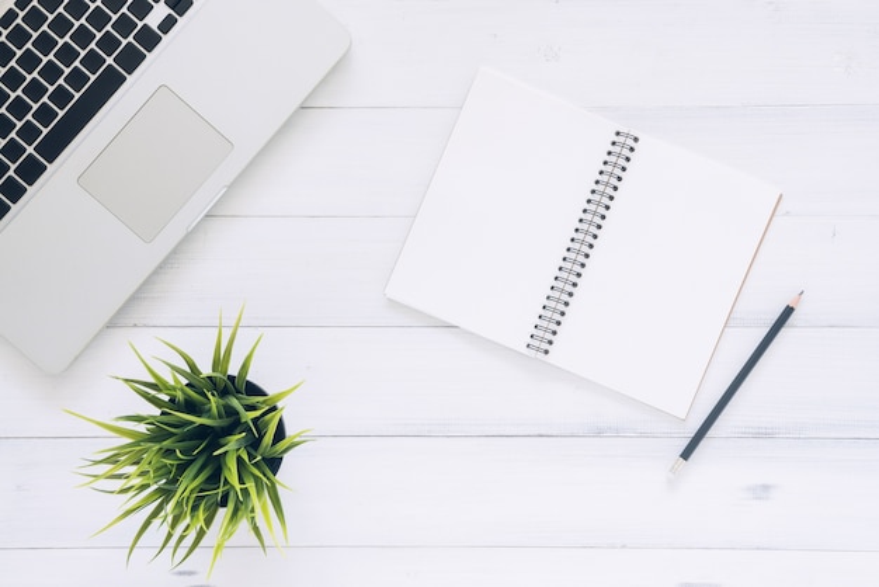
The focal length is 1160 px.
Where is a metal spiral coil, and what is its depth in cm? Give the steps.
Pixel: (583, 240)
Edge pixels: (535, 353), (628, 134)
Size in the image = sqrt((628 - 535)^2 + (353 - 134)^2) = 238 px
Real size: about 19.9 cm
Depth = focal length * real size / size in the image = 1160 * 19.9 / 238 = 97.0 cm
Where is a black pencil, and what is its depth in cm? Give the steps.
Pixel: (736, 384)
Edge pixels: (671, 472), (801, 292)
Size in the image = sqrt((801 - 671)^2 + (472 - 292)^2) = 222 px
Real size: about 18.4 cm
Depth = focal length * real size / size in the image = 1160 * 18.4 / 222 = 96.1 cm
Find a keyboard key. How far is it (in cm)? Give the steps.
Pixel: (79, 114)
Edge pixels: (41, 156), (118, 70)
Size in the image = sqrt((118 - 41)^2 + (156 - 70)^2) = 115 px
Real size: about 9.1 cm
Depth = focal length * real size / size in the image = 1160 * 9.1 / 115 = 91.8 cm
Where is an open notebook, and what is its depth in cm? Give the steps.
Pixel: (583, 243)
Edge pixels: (431, 184), (735, 299)
Size in the image = sqrt((735 - 431)^2 + (299 - 184)^2) = 325 px
Real size: about 27.3 cm
Depth = focal length * real size / size in the image = 1160 * 27.3 / 325 = 97.4 cm
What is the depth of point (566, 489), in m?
0.984
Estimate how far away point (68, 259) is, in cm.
93.3
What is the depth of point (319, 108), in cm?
98.9
